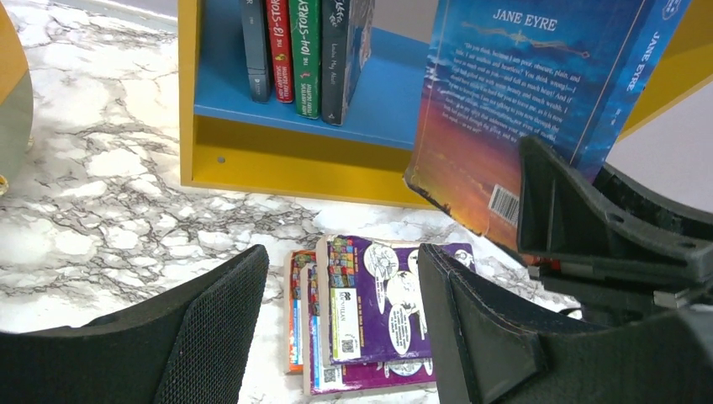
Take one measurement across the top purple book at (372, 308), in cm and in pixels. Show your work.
Real size ≈ 12.6 cm
Edge pixels: (369, 239), (376, 361)
Size in the image = √((376 − 369)² + (361 − 239)²) = 122 px
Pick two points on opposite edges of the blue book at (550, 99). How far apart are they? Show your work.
Real size ≈ 15.5 cm
Edge pixels: (432, 35), (617, 135)
Size in the image = √((617 − 432)² + (135 − 35)²) = 210 px
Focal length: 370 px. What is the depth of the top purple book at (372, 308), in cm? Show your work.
Depth = focal length × real size ÷ size in the image = 370 × 12.6 ÷ 122 = 38.2 cm
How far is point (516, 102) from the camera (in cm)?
25.0
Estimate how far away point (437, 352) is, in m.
0.117
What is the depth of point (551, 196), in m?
0.235
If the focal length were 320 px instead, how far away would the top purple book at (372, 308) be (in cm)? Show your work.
Depth = focal length × real size ÷ size in the image = 320 × 12.6 ÷ 122 = 33.0 cm
